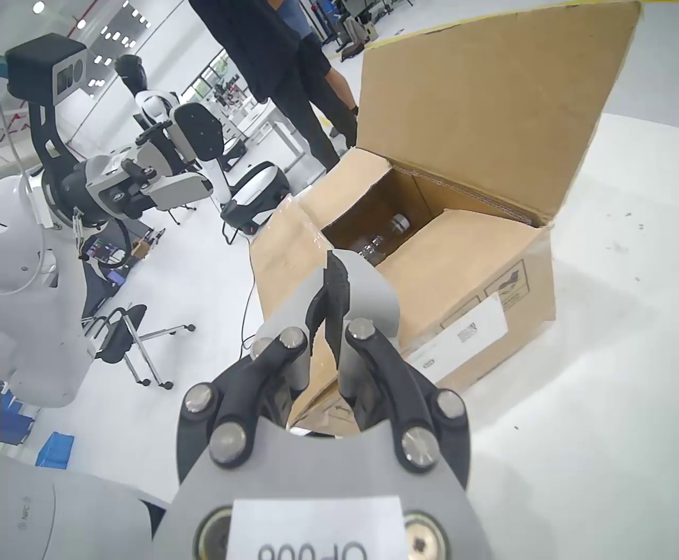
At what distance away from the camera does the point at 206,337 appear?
1.954 metres

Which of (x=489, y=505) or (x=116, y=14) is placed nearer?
(x=489, y=505)

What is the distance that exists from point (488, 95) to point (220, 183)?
2.399 m

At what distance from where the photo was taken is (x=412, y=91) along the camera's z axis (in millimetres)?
256

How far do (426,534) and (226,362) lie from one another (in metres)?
1.848

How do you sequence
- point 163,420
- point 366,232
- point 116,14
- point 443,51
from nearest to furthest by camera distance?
1. point 443,51
2. point 366,232
3. point 163,420
4. point 116,14

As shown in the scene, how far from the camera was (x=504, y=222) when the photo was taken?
0.584 ft

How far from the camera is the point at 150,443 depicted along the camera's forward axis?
168.2 cm

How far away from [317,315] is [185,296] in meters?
2.833

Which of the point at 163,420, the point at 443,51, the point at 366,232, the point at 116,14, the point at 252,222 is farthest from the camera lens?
the point at 116,14

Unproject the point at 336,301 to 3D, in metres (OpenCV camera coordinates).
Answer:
(0.003, 0.012, 0.110)

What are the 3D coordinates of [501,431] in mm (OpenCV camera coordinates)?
(170, 155, 236)

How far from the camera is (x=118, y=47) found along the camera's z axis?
4132mm

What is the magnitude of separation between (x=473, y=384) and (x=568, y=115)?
10.13 inches

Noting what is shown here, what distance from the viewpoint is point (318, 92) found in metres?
1.605

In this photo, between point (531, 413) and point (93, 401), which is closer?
point (531, 413)

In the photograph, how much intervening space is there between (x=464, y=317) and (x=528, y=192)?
0.097m

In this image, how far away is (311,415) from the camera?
19.3cm

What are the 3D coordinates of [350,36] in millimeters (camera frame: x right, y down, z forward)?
(330, -3419, 3487)

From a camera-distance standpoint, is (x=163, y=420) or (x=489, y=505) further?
(x=163, y=420)

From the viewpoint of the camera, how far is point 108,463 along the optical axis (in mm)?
1829

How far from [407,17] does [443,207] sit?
15.072 feet

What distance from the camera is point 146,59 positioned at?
4.163m
